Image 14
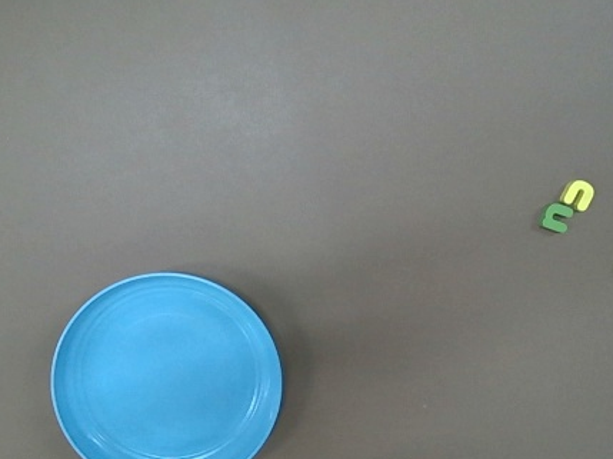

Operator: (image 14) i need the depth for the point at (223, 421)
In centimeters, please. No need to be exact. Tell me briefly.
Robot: Looks like 48 centimetres.
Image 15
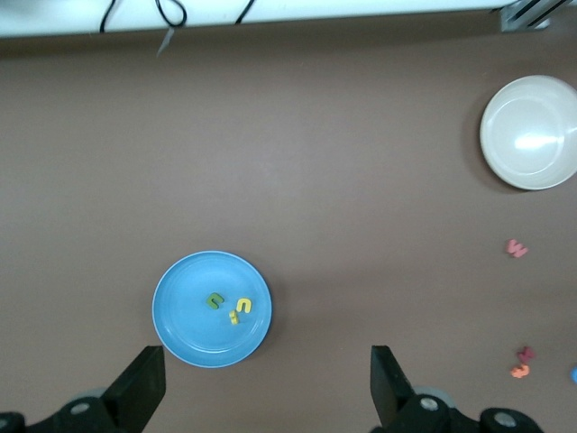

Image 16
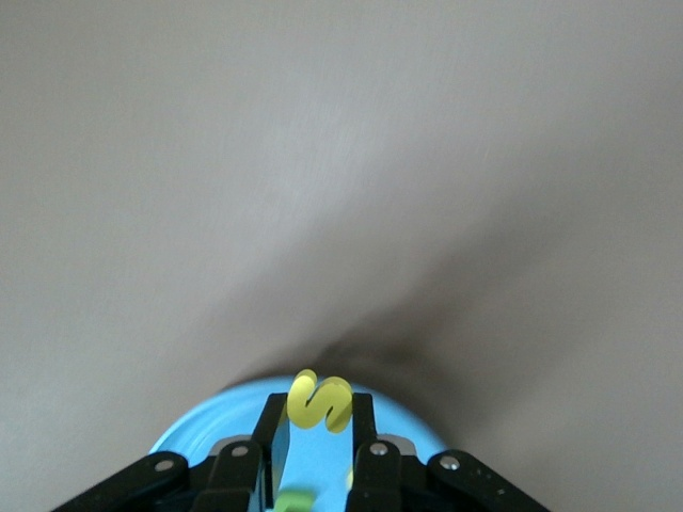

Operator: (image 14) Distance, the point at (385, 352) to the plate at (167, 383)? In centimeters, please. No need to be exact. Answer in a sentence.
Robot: It's about 20 centimetres.
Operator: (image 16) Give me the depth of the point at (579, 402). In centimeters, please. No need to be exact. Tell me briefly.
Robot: 24 centimetres.
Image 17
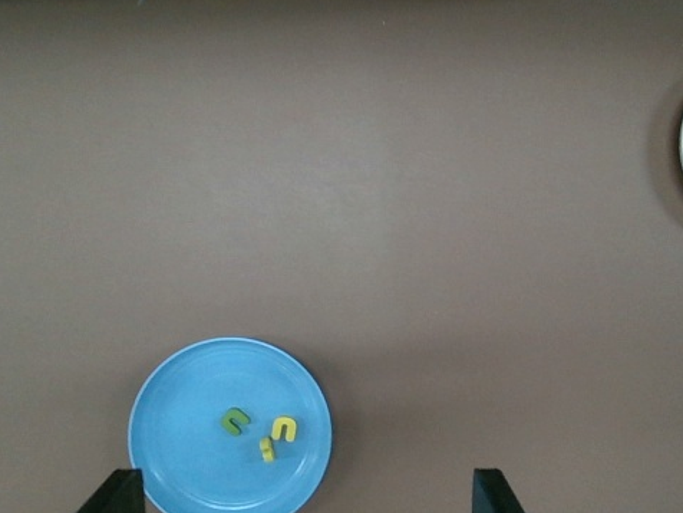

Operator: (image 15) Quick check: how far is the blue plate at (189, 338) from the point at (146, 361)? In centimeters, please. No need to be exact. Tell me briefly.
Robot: Roughly 50 centimetres.
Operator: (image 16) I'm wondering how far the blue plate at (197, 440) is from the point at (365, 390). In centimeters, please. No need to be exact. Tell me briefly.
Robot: Straight line: 10 centimetres.
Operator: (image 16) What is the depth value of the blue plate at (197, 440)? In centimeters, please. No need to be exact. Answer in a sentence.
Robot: Its depth is about 24 centimetres.
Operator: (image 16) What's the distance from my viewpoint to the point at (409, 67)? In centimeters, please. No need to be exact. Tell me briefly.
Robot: Close to 22 centimetres.
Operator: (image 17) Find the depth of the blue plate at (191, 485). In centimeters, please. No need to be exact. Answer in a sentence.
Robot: Its depth is about 56 centimetres.
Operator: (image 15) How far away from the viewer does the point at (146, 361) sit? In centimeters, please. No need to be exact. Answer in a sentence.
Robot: The camera is 13 centimetres from the point at (146, 361).
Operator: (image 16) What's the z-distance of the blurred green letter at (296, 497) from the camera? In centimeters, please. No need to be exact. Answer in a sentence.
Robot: It's roughly 24 centimetres from the lens.
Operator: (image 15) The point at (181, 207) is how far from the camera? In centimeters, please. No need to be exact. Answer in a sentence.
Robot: I'd say 60 centimetres.
